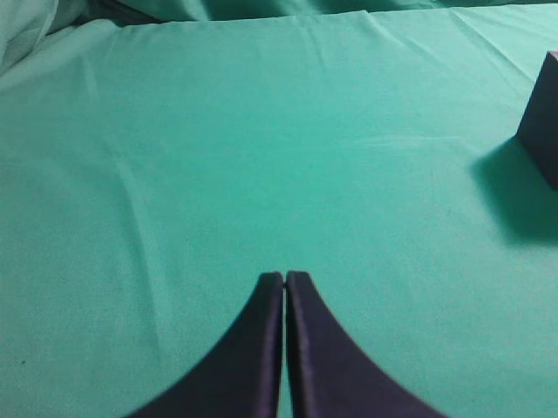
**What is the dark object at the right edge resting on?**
The dark object at the right edge is resting on the green surface.

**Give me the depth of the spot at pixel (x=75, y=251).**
31.3 centimetres

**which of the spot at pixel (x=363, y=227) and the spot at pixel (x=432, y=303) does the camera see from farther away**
the spot at pixel (x=363, y=227)

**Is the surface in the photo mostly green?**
Yes, most of the surface is green.

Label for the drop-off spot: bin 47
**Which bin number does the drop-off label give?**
The label gives bin 47.

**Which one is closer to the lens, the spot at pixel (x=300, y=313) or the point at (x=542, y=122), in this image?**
the spot at pixel (x=300, y=313)

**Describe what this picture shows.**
The picture shows a mostly empty green surface with a dark, boxy object partly in view at the right edge and a dark, pointed shape, probably part of the gripper, coming up from the bottom.

